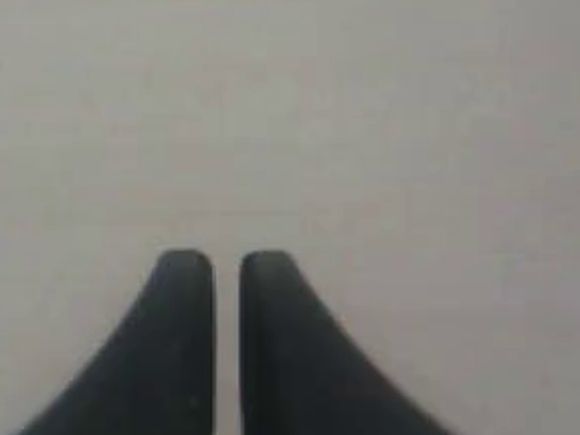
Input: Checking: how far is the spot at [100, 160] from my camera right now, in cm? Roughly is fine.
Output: 45
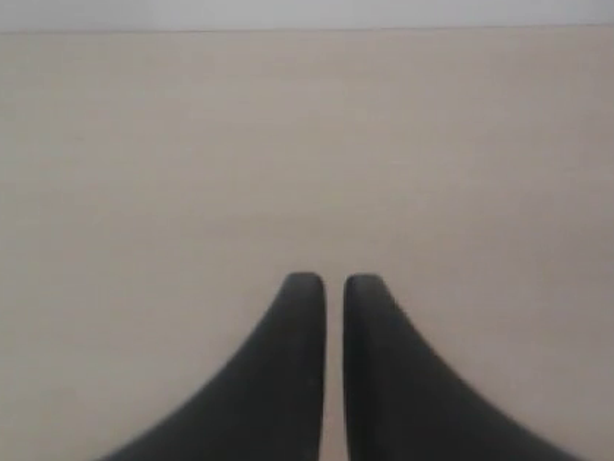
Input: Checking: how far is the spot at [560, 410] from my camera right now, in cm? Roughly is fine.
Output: 31
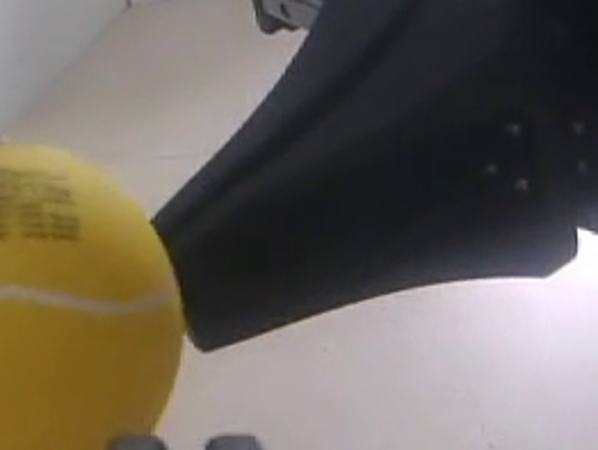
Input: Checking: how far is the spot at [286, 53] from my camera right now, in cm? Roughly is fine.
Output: 89
